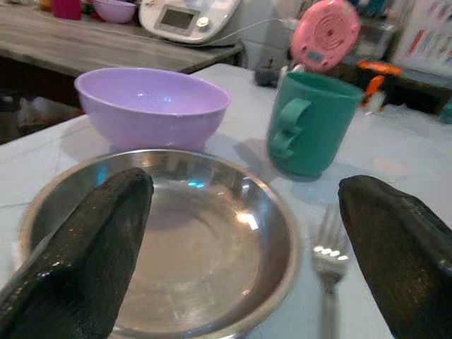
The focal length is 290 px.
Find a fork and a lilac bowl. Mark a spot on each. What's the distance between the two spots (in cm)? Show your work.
Fork: pixel (332, 244), depth ~ 21.0 cm
Lilac bowl: pixel (159, 95), depth ~ 32.5 cm
Difference across the image ~ 20.6 cm
Depth difference = 32.5 - 21.0 = 11.5 cm
Distance = sqrt(difference across the image**2 + depth difference**2) = sqrt(20.6**2 + 11.5**2) = 23.6 cm
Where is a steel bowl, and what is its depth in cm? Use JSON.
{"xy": [217, 265], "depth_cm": 18.2}
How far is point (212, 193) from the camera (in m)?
0.230
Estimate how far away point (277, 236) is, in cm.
18.7
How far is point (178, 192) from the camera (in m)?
0.230
